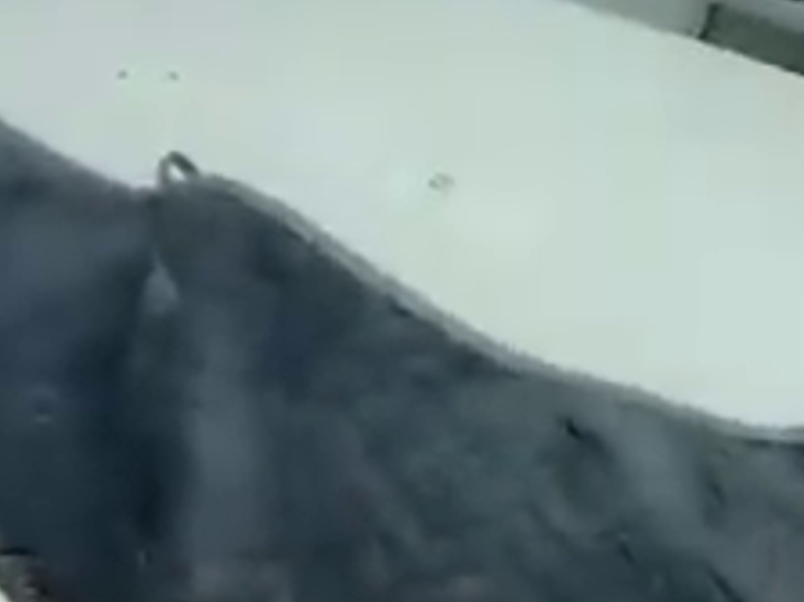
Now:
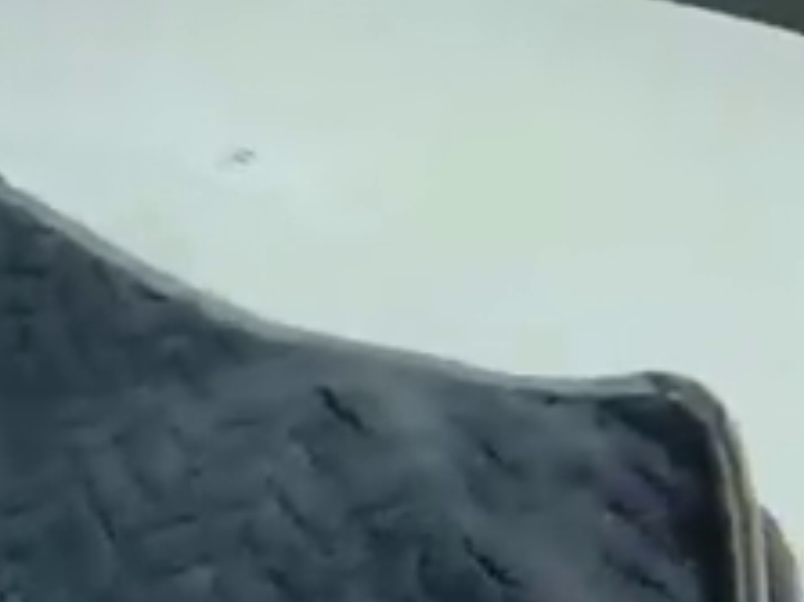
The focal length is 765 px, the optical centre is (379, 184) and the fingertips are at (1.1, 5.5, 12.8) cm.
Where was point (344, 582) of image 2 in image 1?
[599, 594]
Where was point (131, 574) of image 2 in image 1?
[399, 580]
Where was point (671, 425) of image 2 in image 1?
out of view
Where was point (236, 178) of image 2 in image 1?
[434, 202]
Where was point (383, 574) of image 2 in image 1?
[634, 589]
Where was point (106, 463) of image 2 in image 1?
[360, 472]
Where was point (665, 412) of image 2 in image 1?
out of view
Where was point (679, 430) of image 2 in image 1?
out of view
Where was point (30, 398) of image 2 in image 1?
[282, 402]
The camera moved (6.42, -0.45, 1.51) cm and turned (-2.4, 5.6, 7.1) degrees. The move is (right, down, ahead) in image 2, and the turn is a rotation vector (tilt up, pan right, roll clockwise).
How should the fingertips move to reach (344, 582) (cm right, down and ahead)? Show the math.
Same point in image 1: (599, 594)
Lens distortion: too large to triangulate
Estimated depth: about 17.8 cm
Right of the camera: about -0.9 cm
Down from the camera: about 10.3 cm
Offset = (right, down, depth) - fingertips = (-0.9, 10.3, 17.8) - (1.1, 5.5, 12.8) = (-2.0, 4.8, 5.0) cm
Between the fingers? no
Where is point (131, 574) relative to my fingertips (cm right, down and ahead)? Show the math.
Same point in image 1: (399, 580)
Lens distortion: too large to triangulate
Estimated depth: about 17.3 cm
Right of the camera: about -6.4 cm
Down from the camera: about 10.2 cm
Offset = (right, down, depth) - fingertips = (-6.4, 10.2, 17.3) - (1.1, 5.5, 12.8) = (-7.5, 4.7, 4.5) cm
Between the fingers? no
